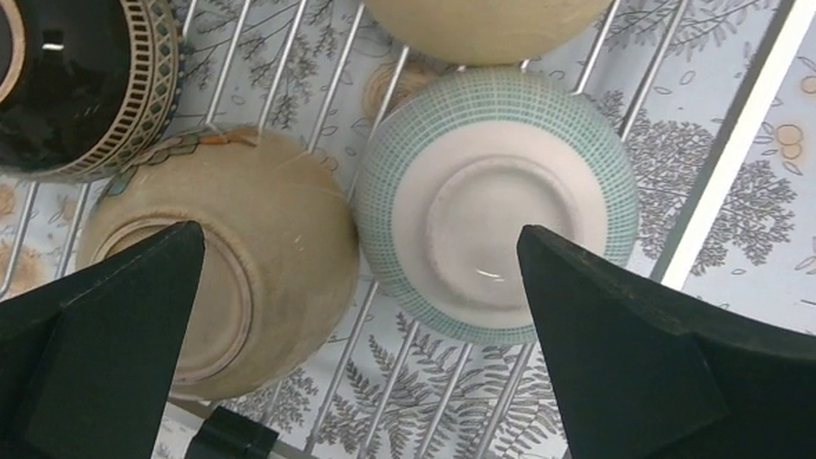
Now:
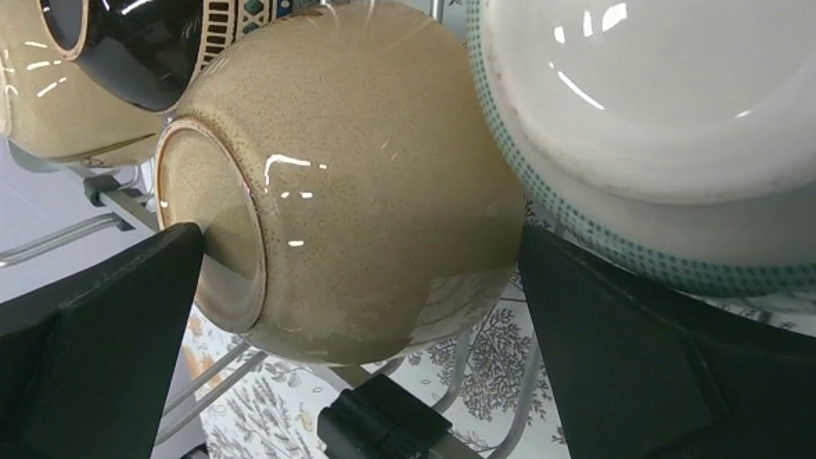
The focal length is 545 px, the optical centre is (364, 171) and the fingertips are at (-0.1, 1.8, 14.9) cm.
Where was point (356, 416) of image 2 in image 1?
[221, 438]
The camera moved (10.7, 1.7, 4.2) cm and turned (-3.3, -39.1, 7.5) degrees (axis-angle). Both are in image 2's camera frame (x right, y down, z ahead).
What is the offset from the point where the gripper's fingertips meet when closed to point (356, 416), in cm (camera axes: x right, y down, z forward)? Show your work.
In image 1: (221, 438)
Lens distortion: small
Without the rotation = (221, 438) rotated by (3.3, 39.1, -7.5) degrees = (647, 411)
Shift in x = 647 - 356 = 291 px
Pixels from centre = 647 - 364 = 283 px
Depth = (focal length * move right - pixels from centre * move ahead) / shift = (545 * 10.7 - 283 * 4.2) / 291 = (5831.5 - 1188.6) / 291 = 4642.9 / 291 = 16.0 cm
Right of the camera = (x - centre x) * depth / focal length = (356 - 364) * 16.0 / 545 = -0.2 cm
Down from the camera = (y - centre y) * depth / focal length = (416 - 171) * 16.0 / 545 = 7.2 cm
From the fingertips = (right, down, depth) - fingertips = (-0.2, 7.2, 16.0) - (-0.1, 1.8, 14.9) = (-0.1, 5.4, 1.1) cm
Would closing now pinch that exact spot? no
